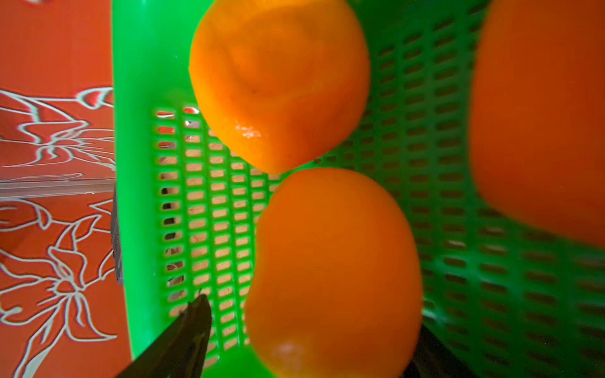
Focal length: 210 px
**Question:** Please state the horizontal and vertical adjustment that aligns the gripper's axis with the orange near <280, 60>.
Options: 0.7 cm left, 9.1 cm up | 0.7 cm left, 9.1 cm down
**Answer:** 0.7 cm left, 9.1 cm up

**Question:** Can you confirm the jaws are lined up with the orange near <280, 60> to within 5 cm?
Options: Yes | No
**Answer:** No

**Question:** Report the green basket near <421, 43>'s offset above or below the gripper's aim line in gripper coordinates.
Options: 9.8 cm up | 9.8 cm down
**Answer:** 9.8 cm up

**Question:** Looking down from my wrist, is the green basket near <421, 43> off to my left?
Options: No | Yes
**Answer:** No

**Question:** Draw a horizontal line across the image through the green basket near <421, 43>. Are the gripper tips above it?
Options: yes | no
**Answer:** no

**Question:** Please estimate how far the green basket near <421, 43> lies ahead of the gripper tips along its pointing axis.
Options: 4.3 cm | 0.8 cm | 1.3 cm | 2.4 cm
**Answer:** 4.3 cm

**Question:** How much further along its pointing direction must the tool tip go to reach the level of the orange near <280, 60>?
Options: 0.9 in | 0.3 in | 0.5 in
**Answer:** 0.9 in

